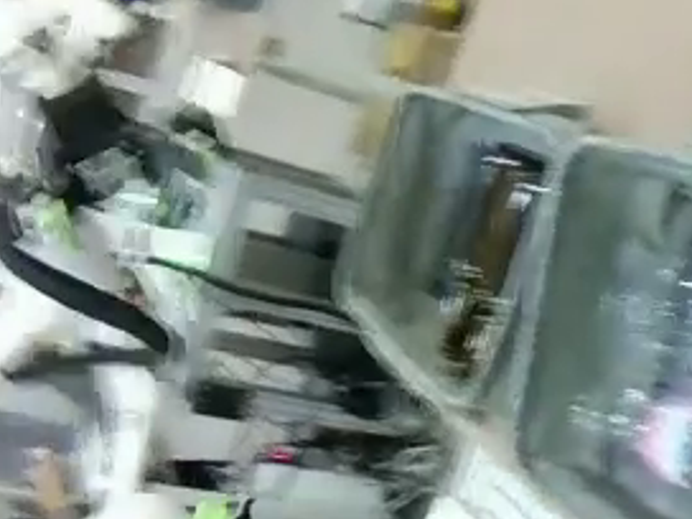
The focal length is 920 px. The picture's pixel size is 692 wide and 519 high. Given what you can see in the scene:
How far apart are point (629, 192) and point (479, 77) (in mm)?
379

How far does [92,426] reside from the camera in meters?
2.902

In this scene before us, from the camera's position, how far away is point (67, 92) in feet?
1.987

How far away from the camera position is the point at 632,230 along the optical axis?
57.5 cm

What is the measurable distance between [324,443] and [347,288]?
148.4cm

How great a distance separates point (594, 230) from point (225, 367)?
1866 millimetres

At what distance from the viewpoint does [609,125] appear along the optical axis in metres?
0.697

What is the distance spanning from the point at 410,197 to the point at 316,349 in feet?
5.757

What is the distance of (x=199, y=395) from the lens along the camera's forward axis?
2237 millimetres

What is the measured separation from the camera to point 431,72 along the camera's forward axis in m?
2.356

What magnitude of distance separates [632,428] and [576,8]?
1.282 feet

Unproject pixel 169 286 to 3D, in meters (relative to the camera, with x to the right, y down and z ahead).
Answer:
(-0.455, 0.069, 2.324)

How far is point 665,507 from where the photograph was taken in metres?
0.529

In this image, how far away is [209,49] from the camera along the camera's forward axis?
7.081 ft

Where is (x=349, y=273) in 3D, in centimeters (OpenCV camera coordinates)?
(0.3, 1.4, 90.7)

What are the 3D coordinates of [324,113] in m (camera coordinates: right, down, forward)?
(-0.086, -0.539, 3.363)

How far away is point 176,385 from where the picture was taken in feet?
7.260
